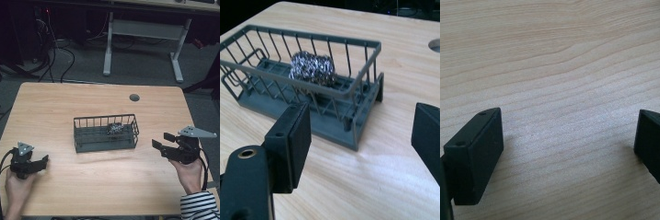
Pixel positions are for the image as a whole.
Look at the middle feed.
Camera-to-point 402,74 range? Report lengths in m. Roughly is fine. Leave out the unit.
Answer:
0.33
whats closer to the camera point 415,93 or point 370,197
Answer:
point 370,197
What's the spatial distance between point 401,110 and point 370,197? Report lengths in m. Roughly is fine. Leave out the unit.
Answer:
0.13
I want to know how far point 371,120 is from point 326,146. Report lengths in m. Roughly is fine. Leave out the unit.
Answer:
0.07
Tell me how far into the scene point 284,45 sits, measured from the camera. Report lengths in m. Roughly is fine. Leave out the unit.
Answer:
0.47
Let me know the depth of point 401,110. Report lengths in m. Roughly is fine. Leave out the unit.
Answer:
0.28
